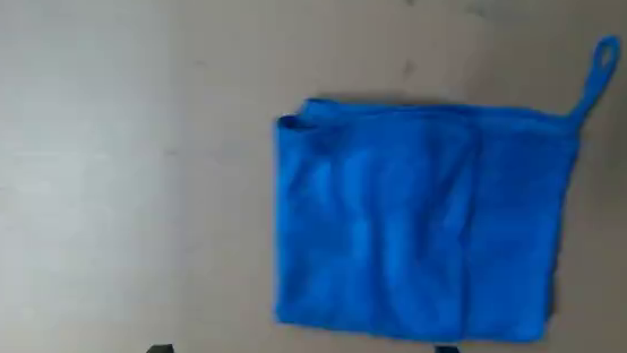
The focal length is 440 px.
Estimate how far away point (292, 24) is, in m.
0.237
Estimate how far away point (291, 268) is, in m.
0.270
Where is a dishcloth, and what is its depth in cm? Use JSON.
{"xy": [420, 223], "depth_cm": 25.6}
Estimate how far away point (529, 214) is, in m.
0.256
